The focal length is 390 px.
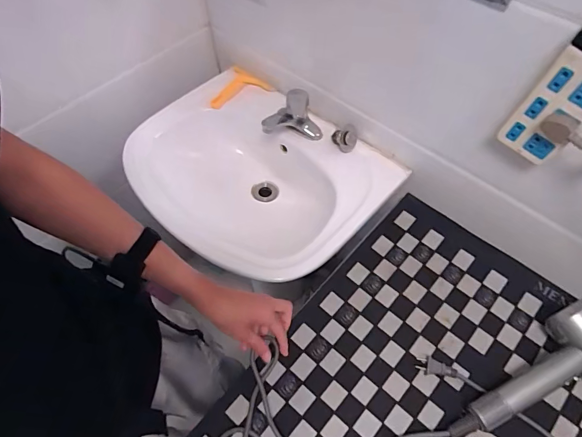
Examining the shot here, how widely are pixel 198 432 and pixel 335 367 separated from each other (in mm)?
219

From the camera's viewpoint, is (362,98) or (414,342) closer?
(414,342)

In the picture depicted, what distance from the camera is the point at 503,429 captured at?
53.8 centimetres

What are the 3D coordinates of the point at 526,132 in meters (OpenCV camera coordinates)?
(0.340, -0.123, 0.566)

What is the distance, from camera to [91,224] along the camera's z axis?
42.7 cm

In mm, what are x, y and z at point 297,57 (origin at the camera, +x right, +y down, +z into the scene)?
(16, -371, 906)

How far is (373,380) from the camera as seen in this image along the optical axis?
22.74 inches

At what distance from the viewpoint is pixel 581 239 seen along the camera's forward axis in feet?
2.157

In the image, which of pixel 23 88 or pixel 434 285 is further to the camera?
pixel 23 88

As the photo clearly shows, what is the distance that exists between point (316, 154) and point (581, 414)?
65.5 centimetres

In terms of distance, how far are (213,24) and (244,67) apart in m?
0.127

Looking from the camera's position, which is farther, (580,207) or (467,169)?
(467,169)

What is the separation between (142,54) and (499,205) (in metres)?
0.855

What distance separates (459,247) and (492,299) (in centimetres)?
10.0

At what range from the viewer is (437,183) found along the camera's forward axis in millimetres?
809

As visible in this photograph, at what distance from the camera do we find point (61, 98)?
2.862ft

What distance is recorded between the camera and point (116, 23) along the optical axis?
2.860ft

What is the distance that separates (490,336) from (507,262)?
0.138m

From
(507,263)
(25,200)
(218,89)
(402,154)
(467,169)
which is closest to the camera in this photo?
(25,200)

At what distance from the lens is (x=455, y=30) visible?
0.611m

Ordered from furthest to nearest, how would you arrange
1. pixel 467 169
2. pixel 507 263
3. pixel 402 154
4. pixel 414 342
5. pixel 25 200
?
pixel 402 154, pixel 467 169, pixel 507 263, pixel 414 342, pixel 25 200

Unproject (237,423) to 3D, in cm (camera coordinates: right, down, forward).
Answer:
(-7.6, 29.3, 54.7)

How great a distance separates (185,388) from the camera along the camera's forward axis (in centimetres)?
71.6
